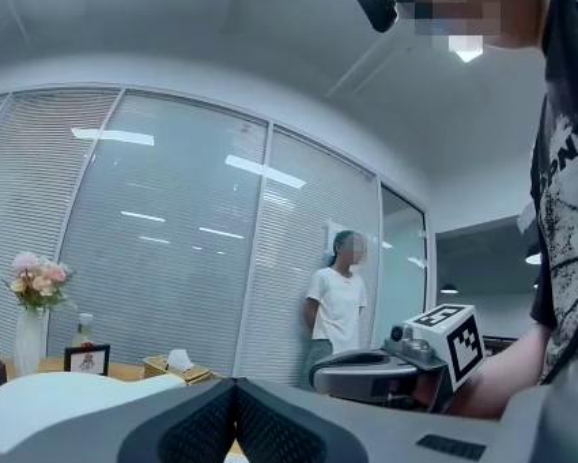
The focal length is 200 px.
1. Check whether the distance from the camera to the surface at <407, 293> exceeds 4 metres. (Y/N)
N.
2. what depth is the surface at <314, 339> at
1.22 metres.
3. At what distance from the camera does the surface at <95, 313> appear?
0.69 metres.
4. how far is it the surface at <407, 293> to the surface at <314, 339>
1.28 metres.
5. Does the surface at <98, 229> appear deeper in the image than the surface at <374, 128>? (Y/N)
N.
6. Which one is farther, camera-wise: the surface at <241, 233> or the surface at <150, 368>?
The surface at <241, 233>.
7. Measure the straight-line distance from the surface at <95, 313> to the surface at <374, 128>.
2.96 metres.
8. The surface at <241, 233> is how far from the surface at <98, 229>?
0.82 metres.
